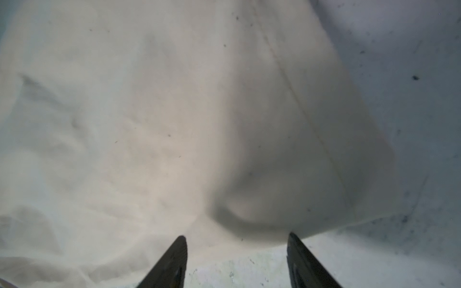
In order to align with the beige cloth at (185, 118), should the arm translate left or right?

That's left.

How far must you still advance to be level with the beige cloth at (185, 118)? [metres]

0.045m forward.

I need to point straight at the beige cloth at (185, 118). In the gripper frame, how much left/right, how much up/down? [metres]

Move 0.031m left and 0.055m up.

